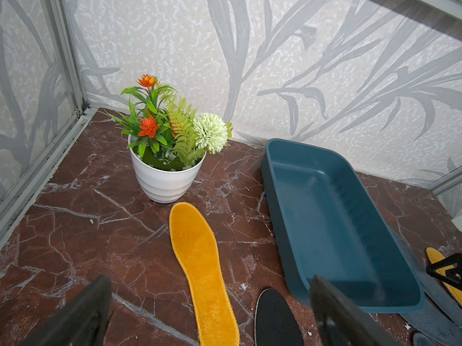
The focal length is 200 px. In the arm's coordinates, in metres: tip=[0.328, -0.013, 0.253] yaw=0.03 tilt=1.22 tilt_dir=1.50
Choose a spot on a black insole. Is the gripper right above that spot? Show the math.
Black insole: pixel (277, 329)
Spot straight below the gripper: (166, 337)
Gap right in the picture ≈ 0.167 m
Gap up in the picture ≈ 0.013 m
Picture right, in the arm's axes = (cos(yaw), sin(yaw)) = (cos(0.03), sin(0.03)) = (1.000, 0.030)
Picture up, in the arm's axes = (-sin(yaw), cos(yaw)) = (-0.030, 1.000)
Move = gap right × picture right + gap up × picture up = 0.167 × (1.000, 0.030) + 0.013 × (-0.030, 1.000) = (0.167, 0.018) m
New position = tip + move = (0.328, -0.013) + (0.167, 0.018) = (0.495, 0.005) m
Distance to move = √(0.167² + 0.018²) = 0.168 m
Lined up (within 0.02 m)? 0.168 ≥ 0.02, so no
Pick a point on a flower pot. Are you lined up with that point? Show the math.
Flower pot: pixel (165, 186)
Spot straight below the gripper: (166, 337)
Gap right in the picture ≈ -0.037 m
Gap up in the picture ≈ 0.176 m
Picture right, in the arm's axes = (cos(yaw), sin(yaw)) = (cos(0.03), sin(0.03)) = (1.000, 0.030)
Picture up, in the arm's axes = (-sin(yaw), cos(yaw)) = (-0.030, 1.000)
Move = gap right × picture right + gap up × picture up = -0.037 × (1.000, 0.030) + 0.176 × (-0.030, 1.000) = (-0.042, 0.175) m
New position = tip + move = (0.328, -0.013) + (-0.042, 0.175) = (0.286, 0.162) m
Distance to move = √((-0.042)² + 0.175²) = 0.180 m
Lined up (within 0.02 m)? 0.180 ≥ 0.02, so no
